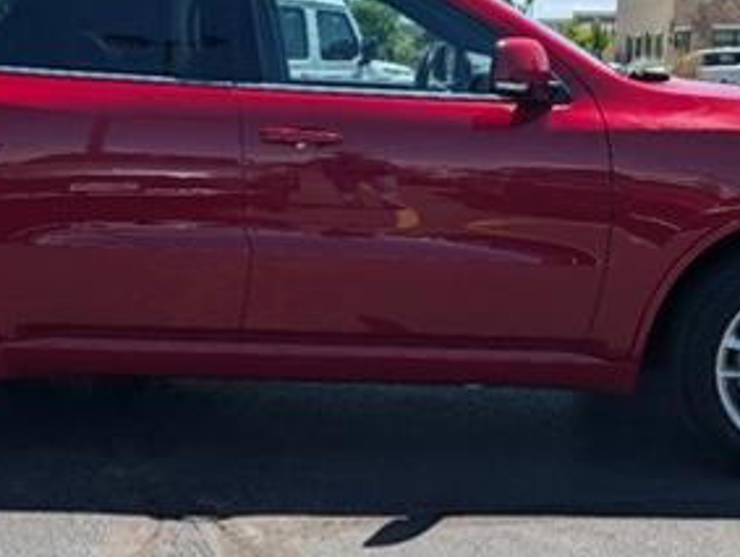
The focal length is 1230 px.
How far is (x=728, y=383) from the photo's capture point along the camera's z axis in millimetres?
4263

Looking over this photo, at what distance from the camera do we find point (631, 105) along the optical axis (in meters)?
4.12

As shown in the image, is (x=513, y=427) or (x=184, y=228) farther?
(x=513, y=427)

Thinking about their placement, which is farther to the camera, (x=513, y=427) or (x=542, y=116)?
(x=513, y=427)

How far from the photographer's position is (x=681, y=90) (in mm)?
4243

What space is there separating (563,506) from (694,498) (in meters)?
0.46

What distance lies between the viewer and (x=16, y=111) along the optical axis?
403cm

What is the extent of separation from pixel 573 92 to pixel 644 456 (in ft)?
4.52

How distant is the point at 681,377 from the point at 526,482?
630 mm

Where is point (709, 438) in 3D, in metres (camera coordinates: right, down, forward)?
(1.15, 0.54, 4.30)

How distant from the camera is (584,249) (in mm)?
4109

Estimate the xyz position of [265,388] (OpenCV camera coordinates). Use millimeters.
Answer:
(-448, 466, 5265)

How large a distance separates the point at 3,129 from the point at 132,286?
676 millimetres

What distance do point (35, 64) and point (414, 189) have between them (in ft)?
4.46

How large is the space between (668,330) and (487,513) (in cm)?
92

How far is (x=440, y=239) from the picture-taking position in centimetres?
407

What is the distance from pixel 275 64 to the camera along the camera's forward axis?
4.11m

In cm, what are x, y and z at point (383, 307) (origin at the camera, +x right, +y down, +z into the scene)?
(4, 9, 413)

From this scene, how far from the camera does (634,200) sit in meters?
4.08

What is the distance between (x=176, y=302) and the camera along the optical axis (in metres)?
4.14
